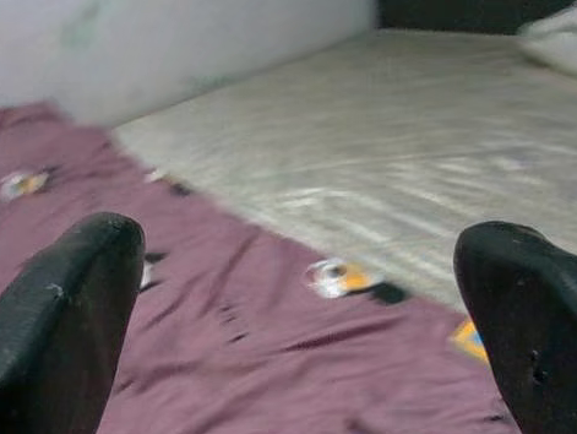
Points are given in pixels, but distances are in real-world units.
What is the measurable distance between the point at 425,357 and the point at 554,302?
1.484 ft

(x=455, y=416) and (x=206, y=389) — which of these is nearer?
(x=455, y=416)

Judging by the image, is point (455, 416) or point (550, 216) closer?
point (455, 416)

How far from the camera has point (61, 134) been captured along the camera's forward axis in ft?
3.74

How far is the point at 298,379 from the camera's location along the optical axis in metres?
0.51

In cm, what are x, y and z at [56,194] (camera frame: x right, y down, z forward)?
(-45.0, -4.4, 96.2)

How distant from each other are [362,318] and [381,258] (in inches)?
5.92

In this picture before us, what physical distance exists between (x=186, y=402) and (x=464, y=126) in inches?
31.12

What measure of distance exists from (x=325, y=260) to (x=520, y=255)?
605mm

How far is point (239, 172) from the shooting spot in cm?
100.1

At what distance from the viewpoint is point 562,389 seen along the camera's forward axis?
0.229 ft

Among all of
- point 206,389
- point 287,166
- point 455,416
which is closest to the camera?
point 455,416

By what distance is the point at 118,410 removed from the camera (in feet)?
1.66

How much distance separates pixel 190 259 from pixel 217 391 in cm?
25.8

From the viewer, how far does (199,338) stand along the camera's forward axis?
1.884 feet

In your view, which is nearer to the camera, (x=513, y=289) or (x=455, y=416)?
(x=513, y=289)

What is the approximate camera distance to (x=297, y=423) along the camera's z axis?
46.3 cm

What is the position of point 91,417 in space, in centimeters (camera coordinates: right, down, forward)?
(-3.1, 3.1, 7.7)

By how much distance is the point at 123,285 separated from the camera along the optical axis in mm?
91

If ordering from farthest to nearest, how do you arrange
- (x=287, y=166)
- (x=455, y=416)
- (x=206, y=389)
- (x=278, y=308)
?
(x=287, y=166)
(x=278, y=308)
(x=206, y=389)
(x=455, y=416)

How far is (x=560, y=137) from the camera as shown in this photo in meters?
0.92

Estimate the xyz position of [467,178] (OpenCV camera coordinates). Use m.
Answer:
(0.297, -0.065, 0.846)

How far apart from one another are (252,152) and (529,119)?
0.56 meters
